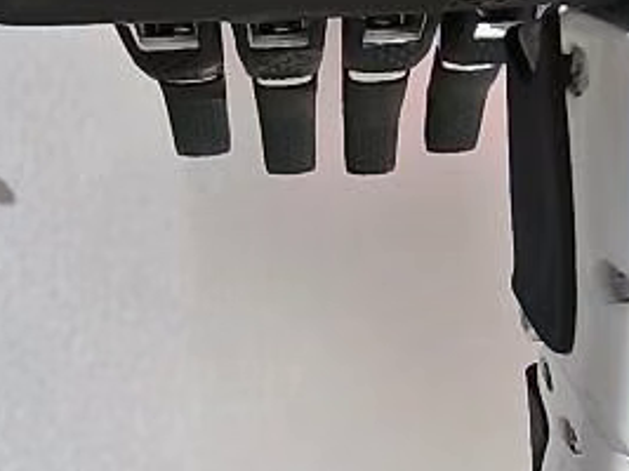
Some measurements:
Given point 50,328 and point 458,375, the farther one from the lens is point 458,375.
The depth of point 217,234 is 76.5 cm.
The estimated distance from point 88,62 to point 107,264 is 17.8 cm.
